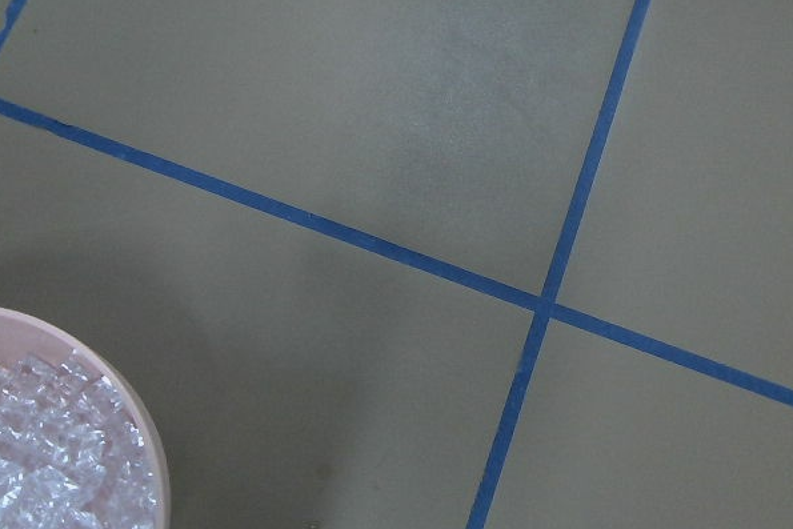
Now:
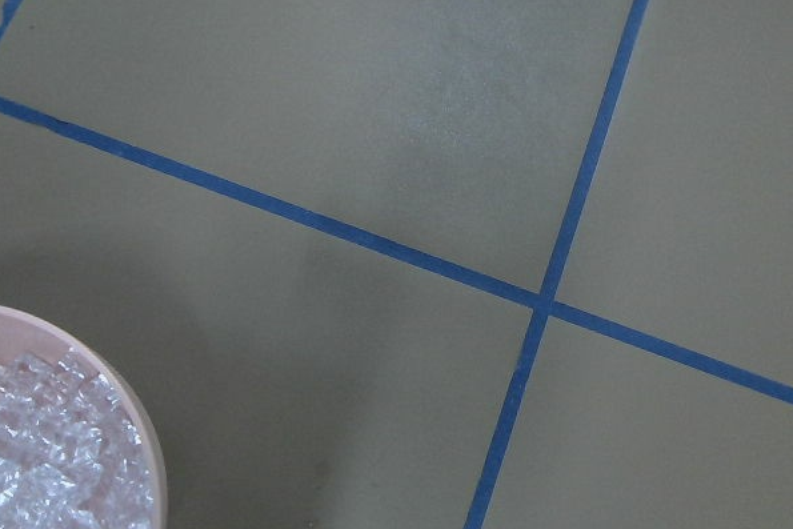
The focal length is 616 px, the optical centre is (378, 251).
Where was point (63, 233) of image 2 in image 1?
[66, 236]
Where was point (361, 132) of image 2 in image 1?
[363, 135]
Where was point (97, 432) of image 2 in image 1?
[101, 434]
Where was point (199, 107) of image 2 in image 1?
[201, 110]
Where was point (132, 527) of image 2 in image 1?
[135, 528]
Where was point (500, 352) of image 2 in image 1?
[501, 354]
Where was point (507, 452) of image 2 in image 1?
[508, 454]
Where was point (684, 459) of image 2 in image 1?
[685, 461]
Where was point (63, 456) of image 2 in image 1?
[66, 458]
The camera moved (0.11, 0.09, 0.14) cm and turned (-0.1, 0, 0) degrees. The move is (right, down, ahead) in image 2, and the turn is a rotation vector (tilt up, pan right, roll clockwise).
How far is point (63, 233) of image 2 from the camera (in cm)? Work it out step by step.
Match in image 1: (66, 236)
Lens distortion: small
Without the rotation = (66, 236) rotated by (0.1, 0, 0) degrees = (66, 235)
Parallax in x = 66 - 63 = 3 px, too small to triangulate
Estimated depth ~ 38.7 cm
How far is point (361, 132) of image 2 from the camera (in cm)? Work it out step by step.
Match in image 1: (363, 135)
Lens distortion: small
Without the rotation = (363, 135) rotated by (0.1, 0, 0) degrees = (363, 134)
Parallax in x = 363 - 361 = 2 px, too small to triangulate
Estimated depth ~ 40.7 cm
